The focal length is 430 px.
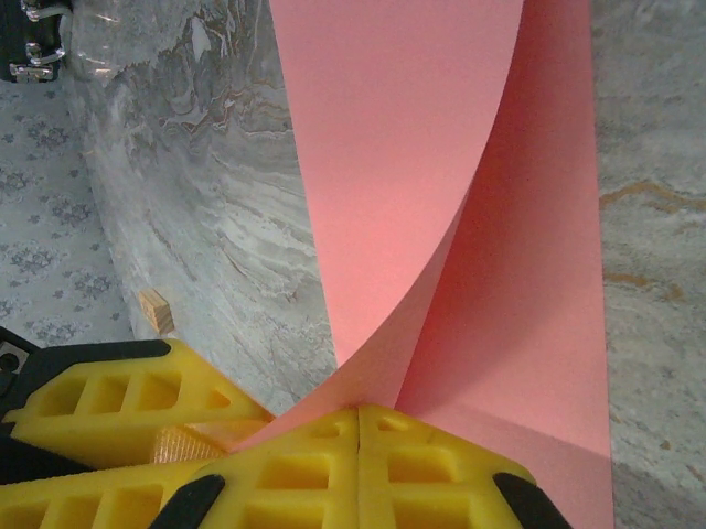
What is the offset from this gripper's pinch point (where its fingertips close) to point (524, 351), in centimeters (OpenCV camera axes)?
(3.9, -1.5, 0.7)

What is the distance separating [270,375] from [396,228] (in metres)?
0.15

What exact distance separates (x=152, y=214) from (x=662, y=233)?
14.49 inches

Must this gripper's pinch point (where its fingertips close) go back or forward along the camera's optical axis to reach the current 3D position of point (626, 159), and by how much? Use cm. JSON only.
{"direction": "back", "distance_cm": 1.9}

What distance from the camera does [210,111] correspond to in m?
0.21

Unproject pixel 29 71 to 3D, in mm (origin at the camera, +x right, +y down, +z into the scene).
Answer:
(-371, -222, 487)

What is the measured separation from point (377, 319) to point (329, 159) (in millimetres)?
55

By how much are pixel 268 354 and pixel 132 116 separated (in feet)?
0.74

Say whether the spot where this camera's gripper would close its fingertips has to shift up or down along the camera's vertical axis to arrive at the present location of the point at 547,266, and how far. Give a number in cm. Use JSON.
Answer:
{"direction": "up", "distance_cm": 3.5}

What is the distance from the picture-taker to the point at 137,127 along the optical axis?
330 millimetres

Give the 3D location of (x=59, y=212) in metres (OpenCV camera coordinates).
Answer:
(-0.435, -0.078, 0.628)

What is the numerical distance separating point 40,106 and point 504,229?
0.73m

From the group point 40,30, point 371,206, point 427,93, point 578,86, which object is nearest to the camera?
point 578,86

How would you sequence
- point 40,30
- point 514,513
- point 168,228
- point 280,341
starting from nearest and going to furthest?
point 514,513 → point 280,341 → point 168,228 → point 40,30

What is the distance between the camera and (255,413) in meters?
0.10

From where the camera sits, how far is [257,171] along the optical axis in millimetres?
187

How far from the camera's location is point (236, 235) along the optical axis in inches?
8.90

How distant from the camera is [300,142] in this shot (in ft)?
0.51

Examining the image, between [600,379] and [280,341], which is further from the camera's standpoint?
[280,341]

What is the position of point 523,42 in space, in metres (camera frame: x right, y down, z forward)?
(0.033, -0.043, 0.083)

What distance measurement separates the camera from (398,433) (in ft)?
0.25

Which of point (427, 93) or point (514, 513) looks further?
point (427, 93)

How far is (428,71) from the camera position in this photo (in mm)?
102

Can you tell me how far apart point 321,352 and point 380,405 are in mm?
91

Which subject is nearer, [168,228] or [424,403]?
[424,403]

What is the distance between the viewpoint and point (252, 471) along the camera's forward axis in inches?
2.60

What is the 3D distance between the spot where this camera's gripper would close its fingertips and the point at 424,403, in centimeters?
4.6
